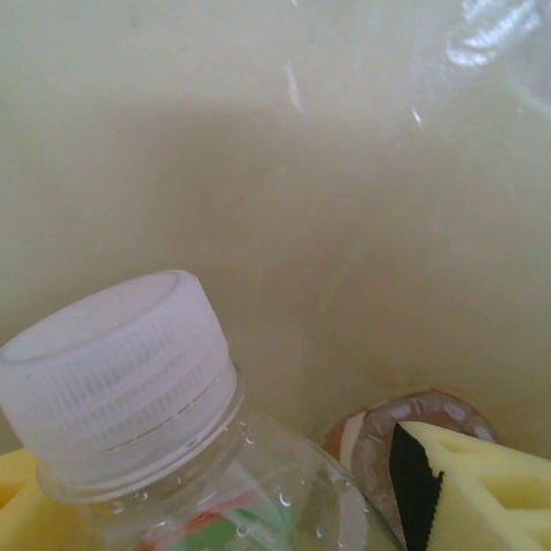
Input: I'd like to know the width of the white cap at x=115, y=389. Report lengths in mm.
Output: 35mm
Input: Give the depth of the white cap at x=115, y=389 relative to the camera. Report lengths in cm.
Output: 6.3cm
